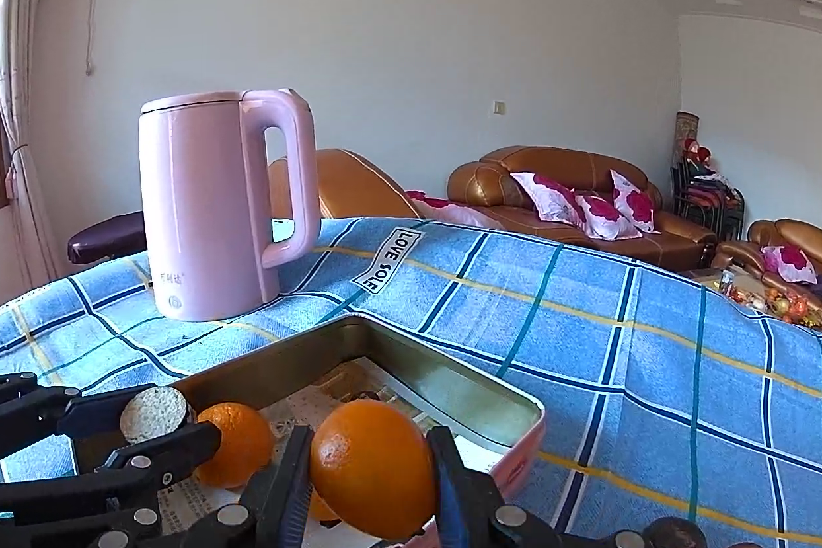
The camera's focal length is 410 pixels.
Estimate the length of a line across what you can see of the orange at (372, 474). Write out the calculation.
Real span: about 3.2 cm
Edge pixels: (338, 518), (414, 423)
Span in the image = sqrt((414 - 338)^2 + (518 - 423)^2) = 122 px
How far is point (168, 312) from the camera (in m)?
0.37
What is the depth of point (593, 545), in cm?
6.6
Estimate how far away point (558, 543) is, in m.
0.06
